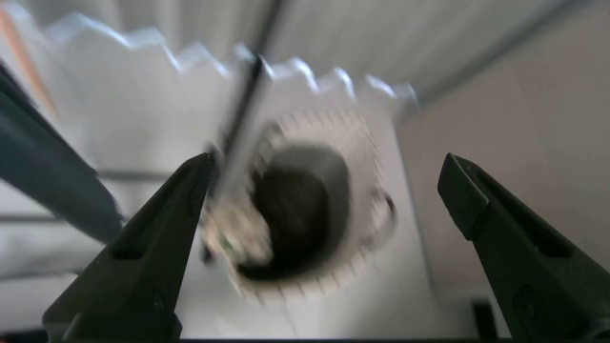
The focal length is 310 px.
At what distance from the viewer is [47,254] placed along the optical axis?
0.85 metres

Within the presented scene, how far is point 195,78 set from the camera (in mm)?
1188

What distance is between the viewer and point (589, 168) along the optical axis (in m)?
0.85

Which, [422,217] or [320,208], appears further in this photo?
[422,217]

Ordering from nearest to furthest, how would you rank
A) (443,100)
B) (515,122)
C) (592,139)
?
1. (592,139)
2. (515,122)
3. (443,100)

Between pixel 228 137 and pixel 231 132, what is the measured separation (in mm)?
25

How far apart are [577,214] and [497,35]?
68.2 cm

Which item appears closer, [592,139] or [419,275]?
[592,139]

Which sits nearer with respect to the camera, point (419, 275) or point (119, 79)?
point (119, 79)

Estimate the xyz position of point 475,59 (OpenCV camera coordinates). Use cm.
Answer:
(69.9, -45.4, 124.0)

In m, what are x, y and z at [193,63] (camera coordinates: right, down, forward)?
(-0.426, -0.423, 1.201)

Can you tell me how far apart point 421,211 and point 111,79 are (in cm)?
132.2

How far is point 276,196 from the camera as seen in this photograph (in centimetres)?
114.6

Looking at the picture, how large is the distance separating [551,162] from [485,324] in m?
0.78

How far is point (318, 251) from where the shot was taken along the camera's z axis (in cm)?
98.8

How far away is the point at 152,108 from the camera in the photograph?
3.582 ft

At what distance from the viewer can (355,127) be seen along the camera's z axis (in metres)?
0.89

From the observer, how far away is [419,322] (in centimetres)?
123.1

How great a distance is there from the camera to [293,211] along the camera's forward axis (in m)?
1.14

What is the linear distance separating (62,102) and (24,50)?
0.710 feet

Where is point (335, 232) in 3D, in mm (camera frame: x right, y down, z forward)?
(101, 188, 944)

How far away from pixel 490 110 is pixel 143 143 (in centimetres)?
122.5

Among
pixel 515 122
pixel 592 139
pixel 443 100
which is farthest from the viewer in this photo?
pixel 443 100
